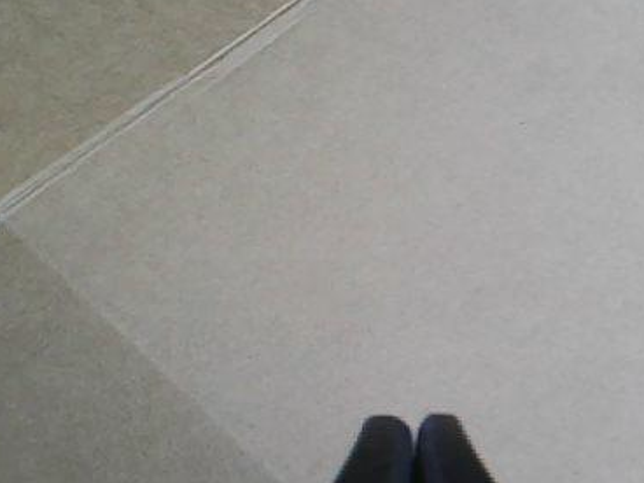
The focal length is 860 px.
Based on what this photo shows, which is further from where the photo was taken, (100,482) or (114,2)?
(114,2)

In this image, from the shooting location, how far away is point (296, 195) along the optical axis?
267mm

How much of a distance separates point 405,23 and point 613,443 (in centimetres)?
15.8

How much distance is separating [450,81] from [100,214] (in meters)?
0.12

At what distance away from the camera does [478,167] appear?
273 millimetres

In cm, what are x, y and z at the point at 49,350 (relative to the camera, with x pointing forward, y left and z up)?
(24.2, 7.3, -3.0)

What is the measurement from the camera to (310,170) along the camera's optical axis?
0.891 ft

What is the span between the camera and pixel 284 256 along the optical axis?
25.7 cm

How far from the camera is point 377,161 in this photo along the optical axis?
0.898ft

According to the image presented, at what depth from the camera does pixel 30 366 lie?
240 millimetres

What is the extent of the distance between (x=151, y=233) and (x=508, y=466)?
0.12 metres

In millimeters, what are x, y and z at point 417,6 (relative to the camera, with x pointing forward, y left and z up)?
(306, -34, 84)

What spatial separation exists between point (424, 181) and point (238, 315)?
72 mm

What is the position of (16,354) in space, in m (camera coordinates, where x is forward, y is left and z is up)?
(0.241, 0.081, -0.030)

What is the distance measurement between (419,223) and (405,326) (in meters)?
0.04

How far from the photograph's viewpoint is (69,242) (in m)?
0.26

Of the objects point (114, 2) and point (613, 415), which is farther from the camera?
point (114, 2)

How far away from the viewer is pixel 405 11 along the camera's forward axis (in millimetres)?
305

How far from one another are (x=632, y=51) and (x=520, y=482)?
160 mm

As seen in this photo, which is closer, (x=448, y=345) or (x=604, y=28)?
(x=448, y=345)

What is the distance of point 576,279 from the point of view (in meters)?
0.26
